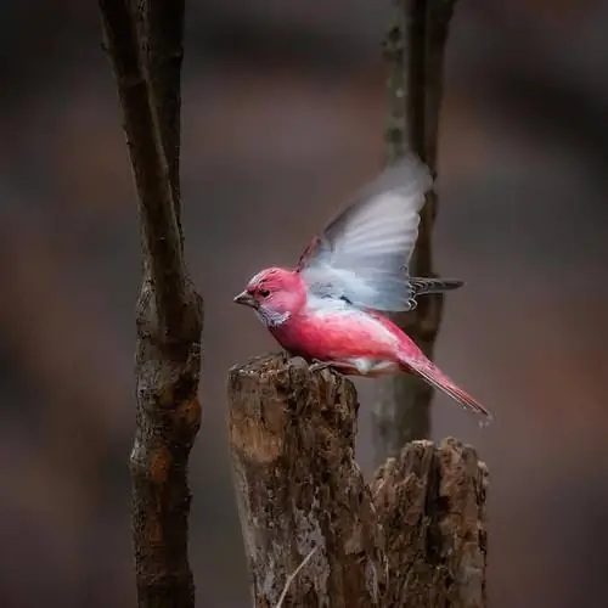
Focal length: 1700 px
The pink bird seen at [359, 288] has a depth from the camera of 92 cm.
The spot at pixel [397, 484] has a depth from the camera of 99 cm.
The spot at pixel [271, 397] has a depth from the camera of 85 cm.
